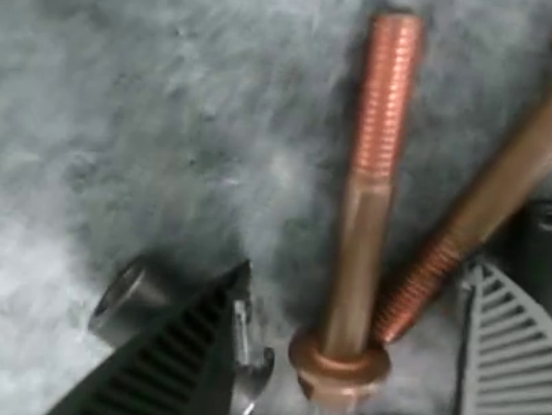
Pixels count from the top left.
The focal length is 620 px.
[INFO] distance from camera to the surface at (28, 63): 11cm
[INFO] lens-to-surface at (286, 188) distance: 12cm
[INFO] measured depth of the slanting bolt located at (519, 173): 11cm
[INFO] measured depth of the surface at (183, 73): 11cm
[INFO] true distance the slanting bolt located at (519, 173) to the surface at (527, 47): 2cm
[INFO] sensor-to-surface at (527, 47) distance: 11cm
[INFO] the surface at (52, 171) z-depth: 12cm
